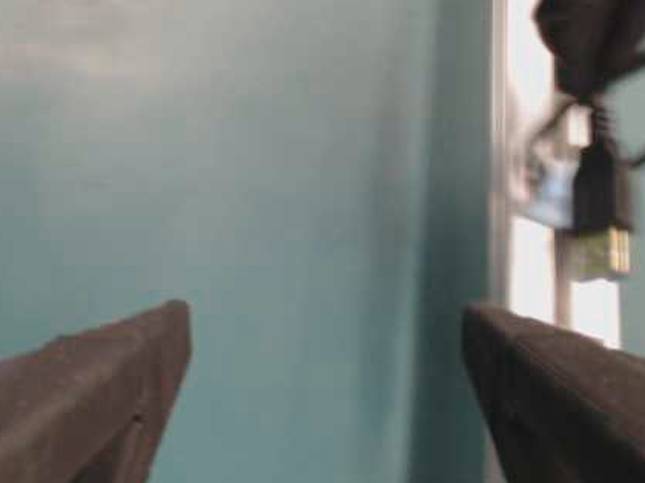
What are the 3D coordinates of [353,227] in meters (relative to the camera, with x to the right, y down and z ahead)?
(0.010, -0.004, 0.311)

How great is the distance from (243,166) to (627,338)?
13.3 cm

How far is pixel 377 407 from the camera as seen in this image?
284 millimetres

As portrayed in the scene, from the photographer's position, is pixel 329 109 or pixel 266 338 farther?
pixel 329 109

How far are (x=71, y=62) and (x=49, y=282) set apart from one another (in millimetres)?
82

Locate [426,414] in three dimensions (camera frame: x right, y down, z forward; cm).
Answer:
(3.0, 5.1, 28.5)

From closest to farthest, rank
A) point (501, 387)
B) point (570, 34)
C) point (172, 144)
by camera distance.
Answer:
1. point (501, 387)
2. point (570, 34)
3. point (172, 144)

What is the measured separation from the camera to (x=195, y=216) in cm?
30.7

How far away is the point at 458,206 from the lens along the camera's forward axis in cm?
31.9

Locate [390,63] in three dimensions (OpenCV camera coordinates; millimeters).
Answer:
(24, -62, 343)

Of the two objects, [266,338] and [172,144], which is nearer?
[266,338]

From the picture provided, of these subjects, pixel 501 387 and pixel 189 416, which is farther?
pixel 189 416

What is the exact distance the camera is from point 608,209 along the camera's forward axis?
0.821 ft

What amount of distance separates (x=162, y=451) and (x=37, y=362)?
0.168 meters

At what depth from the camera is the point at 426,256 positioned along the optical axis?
1.015 ft

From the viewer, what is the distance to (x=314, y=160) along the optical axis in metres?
0.321

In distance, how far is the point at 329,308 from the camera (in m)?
0.297

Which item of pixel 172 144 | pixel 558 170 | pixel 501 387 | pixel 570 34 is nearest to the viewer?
pixel 501 387

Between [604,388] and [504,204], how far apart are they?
0.203 m

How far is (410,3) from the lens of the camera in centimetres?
35.7

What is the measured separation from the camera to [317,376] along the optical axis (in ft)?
0.940

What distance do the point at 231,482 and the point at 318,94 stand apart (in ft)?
0.446

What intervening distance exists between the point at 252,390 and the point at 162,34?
132 mm
